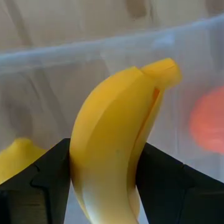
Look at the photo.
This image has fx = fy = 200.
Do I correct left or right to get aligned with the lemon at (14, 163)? left
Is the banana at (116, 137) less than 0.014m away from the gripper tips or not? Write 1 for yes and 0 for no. 0
